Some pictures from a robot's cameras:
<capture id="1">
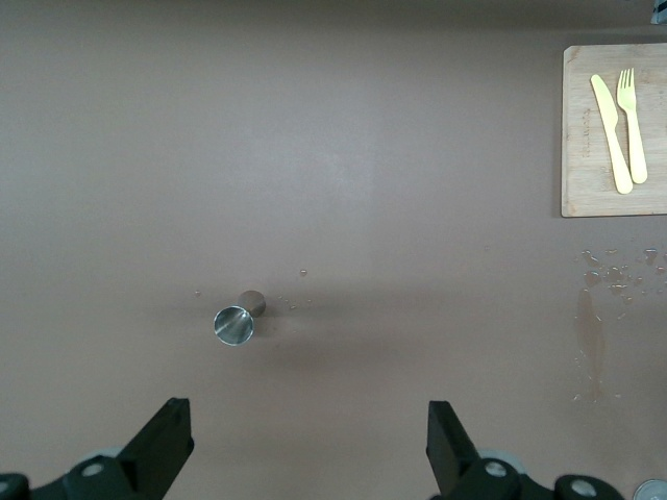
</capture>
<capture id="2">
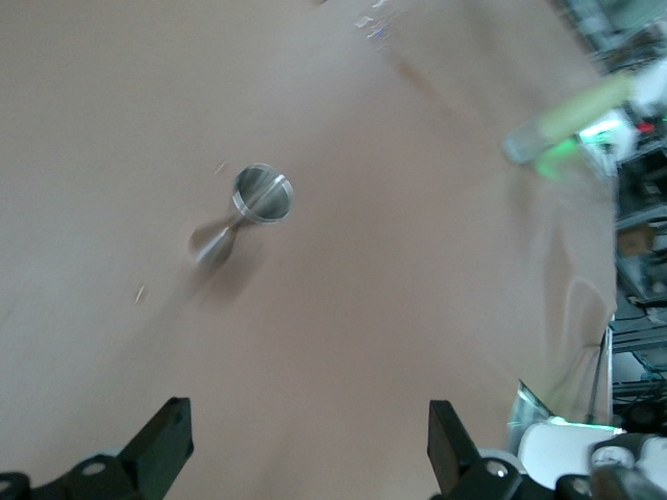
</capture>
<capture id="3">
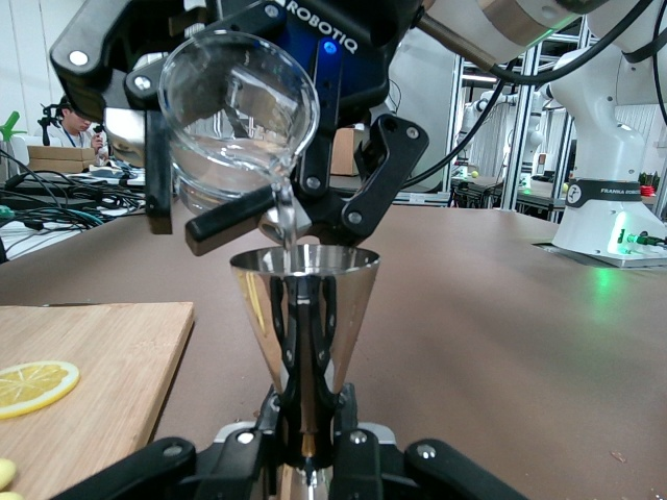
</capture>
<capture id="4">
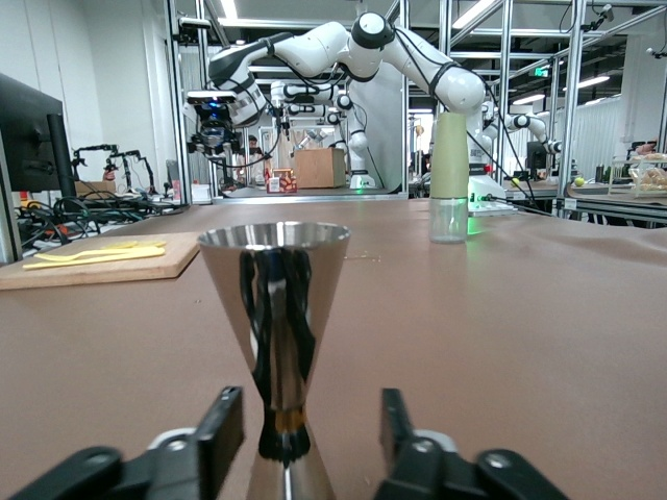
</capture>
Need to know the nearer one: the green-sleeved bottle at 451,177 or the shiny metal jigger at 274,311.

shiny metal jigger

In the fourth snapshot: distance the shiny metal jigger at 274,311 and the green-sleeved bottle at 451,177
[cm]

66.7

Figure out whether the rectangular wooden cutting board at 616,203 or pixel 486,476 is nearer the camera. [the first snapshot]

pixel 486,476

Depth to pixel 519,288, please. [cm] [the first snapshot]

60.1

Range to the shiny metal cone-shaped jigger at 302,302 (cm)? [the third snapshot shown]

11.3

